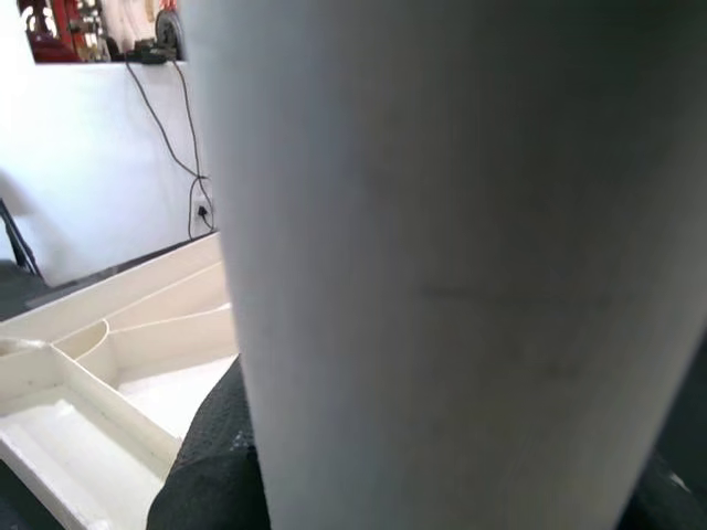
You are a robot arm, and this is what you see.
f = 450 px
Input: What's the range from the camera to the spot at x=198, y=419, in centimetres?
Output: 6.5 cm
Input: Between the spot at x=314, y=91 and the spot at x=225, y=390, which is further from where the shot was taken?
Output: the spot at x=225, y=390
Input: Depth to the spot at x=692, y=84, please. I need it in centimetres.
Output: 3.9 cm
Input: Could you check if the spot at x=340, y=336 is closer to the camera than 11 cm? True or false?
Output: true
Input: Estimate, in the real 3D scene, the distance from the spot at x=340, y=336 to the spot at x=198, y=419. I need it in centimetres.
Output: 2.9 cm
